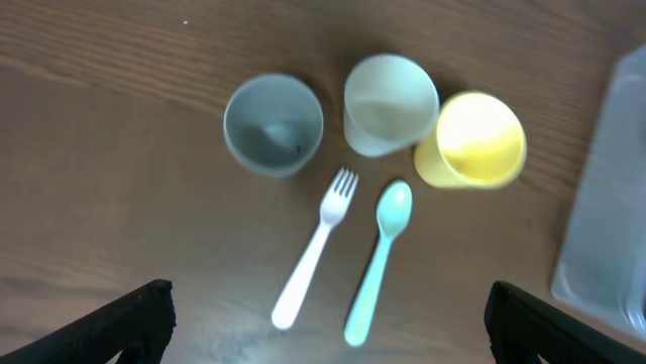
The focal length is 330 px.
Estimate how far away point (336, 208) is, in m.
0.327
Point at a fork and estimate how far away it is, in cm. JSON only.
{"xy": [339, 193], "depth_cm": 33.0}
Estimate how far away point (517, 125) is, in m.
0.270
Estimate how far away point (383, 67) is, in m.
0.277
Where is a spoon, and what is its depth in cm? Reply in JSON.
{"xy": [396, 201], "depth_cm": 32.7}
